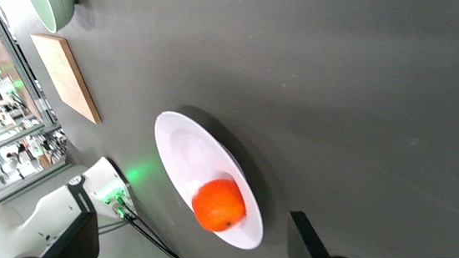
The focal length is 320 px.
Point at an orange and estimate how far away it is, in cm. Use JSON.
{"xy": [218, 204], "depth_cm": 39.2}
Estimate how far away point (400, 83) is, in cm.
21.1
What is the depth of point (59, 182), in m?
1.439
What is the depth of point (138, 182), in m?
0.861
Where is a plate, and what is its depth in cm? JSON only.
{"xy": [189, 153], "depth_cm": 49.2}
